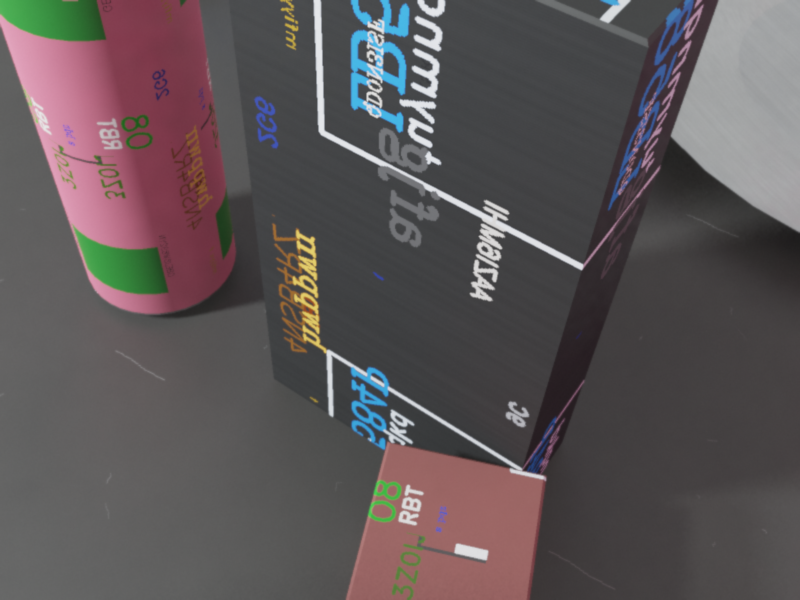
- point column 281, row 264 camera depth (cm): 25.8
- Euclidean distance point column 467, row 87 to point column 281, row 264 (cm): 10.1
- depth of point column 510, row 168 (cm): 18.0
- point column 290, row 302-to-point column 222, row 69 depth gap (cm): 14.4
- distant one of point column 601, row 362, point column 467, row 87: point column 601, row 362
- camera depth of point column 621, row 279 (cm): 34.6
